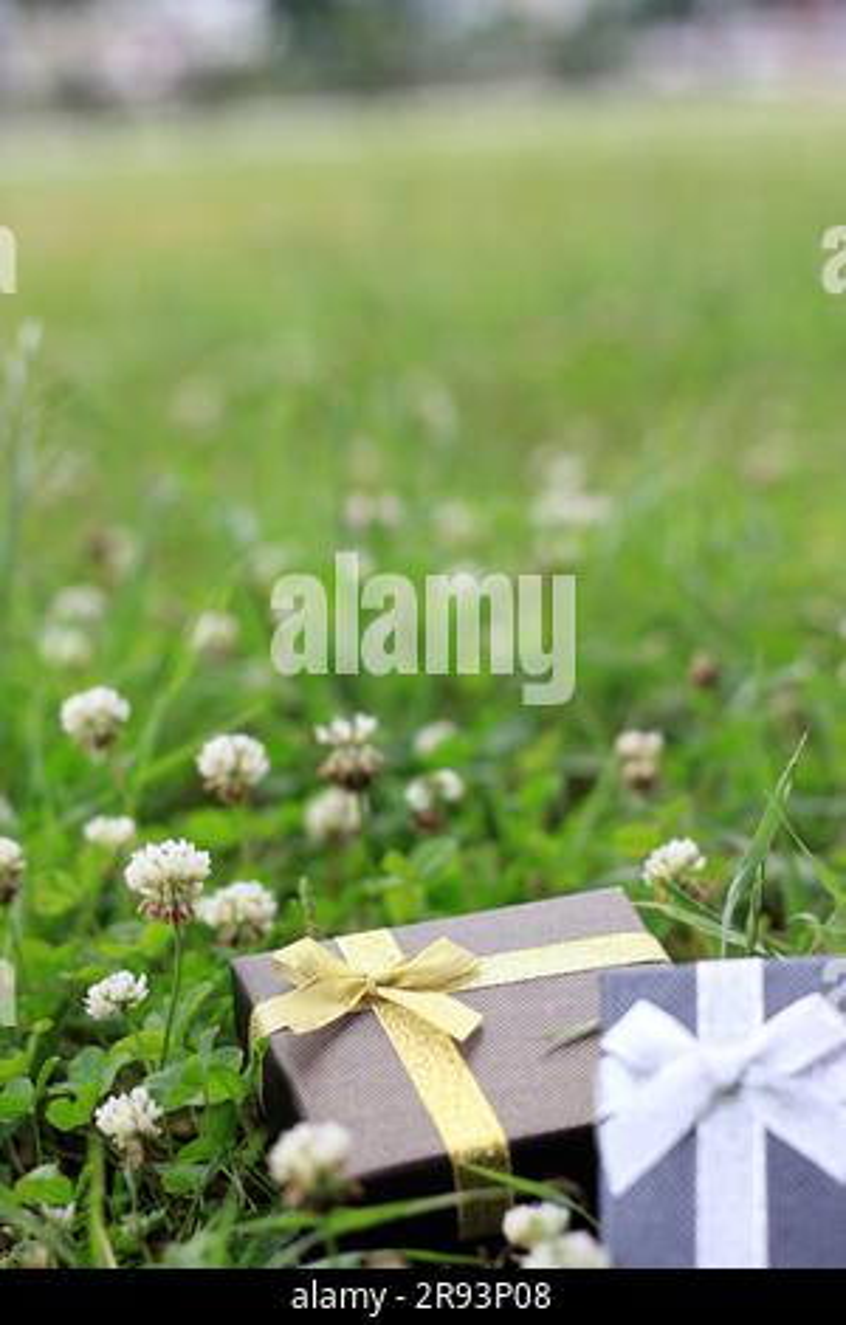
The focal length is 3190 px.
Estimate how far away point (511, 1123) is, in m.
0.656
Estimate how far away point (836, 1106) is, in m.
0.636
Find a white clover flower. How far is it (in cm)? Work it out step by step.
Location: (167, 880)
Edges: (150, 917), (184, 841)
Span in the image = sqrt((184 - 150)**2 + (917 - 841)**2) = 83 px
Physical span ~ 1.9 cm
Distance = focal length * physical span / span in the image = 3190 * 1.9 / 83 = 73.0 cm
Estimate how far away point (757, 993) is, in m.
0.654
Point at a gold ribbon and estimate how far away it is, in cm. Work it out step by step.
Location: (435, 1024)
Edges: (274, 962), (664, 959)
Span in the image = sqrt((664 - 274)**2 + (962 - 959)**2) = 390 px
Physical span ~ 8.4 cm
Distance = focal length * physical span / span in the image = 3190 * 8.4 / 390 = 68.7 cm
